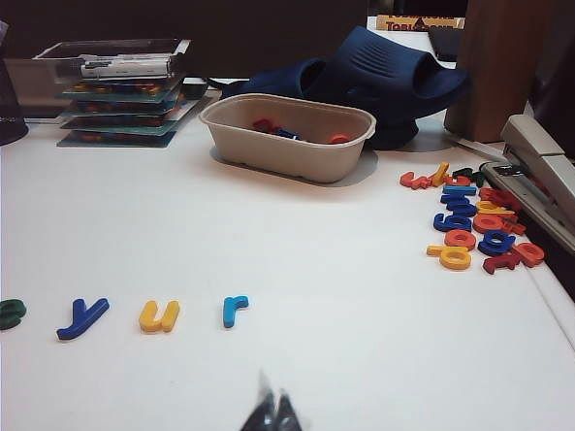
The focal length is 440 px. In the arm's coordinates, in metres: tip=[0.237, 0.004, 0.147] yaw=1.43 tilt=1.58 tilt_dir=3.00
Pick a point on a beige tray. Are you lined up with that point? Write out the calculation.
Beige tray: at (292, 146)
Where the gripper would land if lowered vertically: below the image
Gap right in the image ≈ -0.020 m
Gap up in the image ≈ 0.347 m
Image right, in the arm's axes = (cos(yaw), sin(yaw)) = (cos(1.43), sin(1.43)) = (0.140, 0.990)
Image up, in the arm's axes = (-sin(yaw), cos(yaw)) = (-0.990, 0.140)
Move = gap right × image right + gap up × image up = -0.020 × (0.140, 0.990) + 0.347 × (-0.990, 0.140) = (-0.346, 0.029) m
New position = tip + move = (0.237, 0.004) + (-0.346, 0.029) = (-0.109, 0.033) m
Length of the move = √((-0.346)² + 0.029²) = 0.347 m
Lined up (within 0.02 m)? 0.347 ≥ 0.02, so no
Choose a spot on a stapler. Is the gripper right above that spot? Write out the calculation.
Stapler: at (558, 185)
Where the gripper would land if lowered vertically: below the image
Gap right in the image ≈ 0.208 m
Gap up in the image ≈ 0.281 m
Image right, in the arm's axes = (cos(yaw), sin(yaw)) = (cos(1.43), sin(1.43)) = (0.140, 0.990)
Image up, in the arm's axes = (-sin(yaw), cos(yaw)) = (-0.990, 0.140)
Move = gap right × image right + gap up × image up = 0.208 × (0.140, 0.990) + 0.281 × (-0.990, 0.140) = (-0.249, 0.245) m
New position = tip + move = (0.237, 0.004) + (-0.249, 0.245) = (-0.012, 0.249) m
Length of the move = √((-0.249)² + 0.245²) = 0.349 m
Lined up (within 0.02 m)? 0.349 ≥ 0.02, so no
